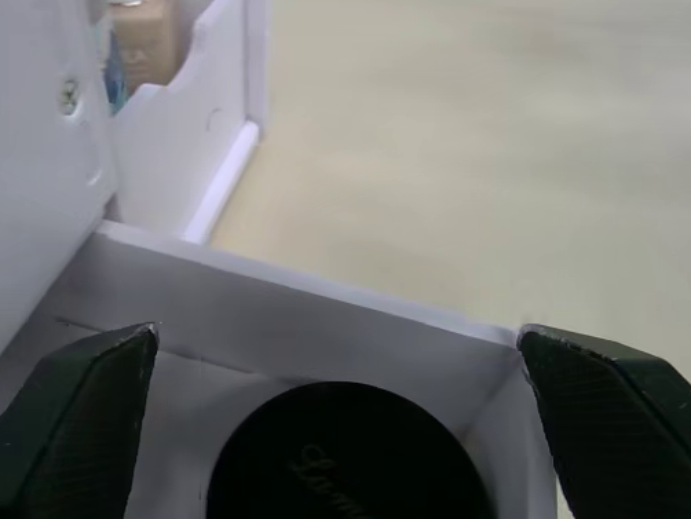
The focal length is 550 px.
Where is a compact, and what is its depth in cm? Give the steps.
Position in the image: (351, 518)
Edges: (207, 507), (489, 507)
Span in the image = 489 - 207 = 282 px
True span ≈ 4.7 cm
Distance from the camera = focal length × true span / span in the image = 550 × 4.7 / 282 = 9.2 cm
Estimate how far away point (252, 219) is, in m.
0.224
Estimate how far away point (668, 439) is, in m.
0.059
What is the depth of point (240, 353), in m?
0.128
